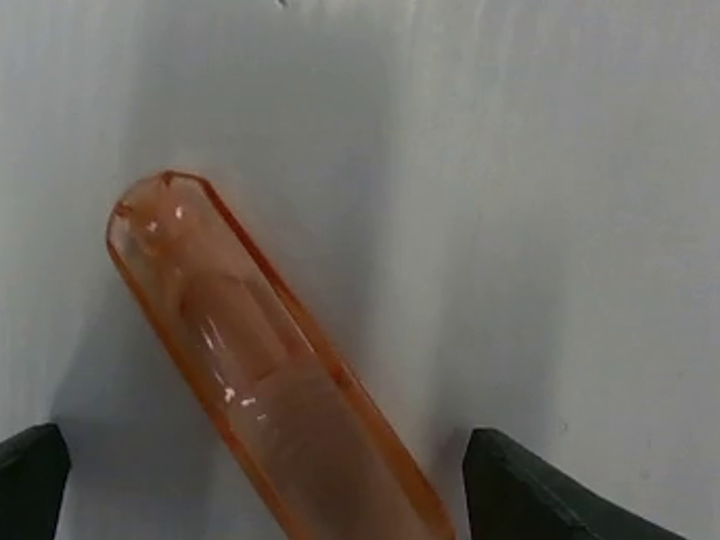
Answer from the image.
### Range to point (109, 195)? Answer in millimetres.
134 millimetres

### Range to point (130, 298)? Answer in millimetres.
139 millimetres

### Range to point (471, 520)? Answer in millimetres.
141 millimetres

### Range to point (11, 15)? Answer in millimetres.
127 millimetres

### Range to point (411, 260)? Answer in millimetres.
143 millimetres

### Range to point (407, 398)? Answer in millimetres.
148 millimetres

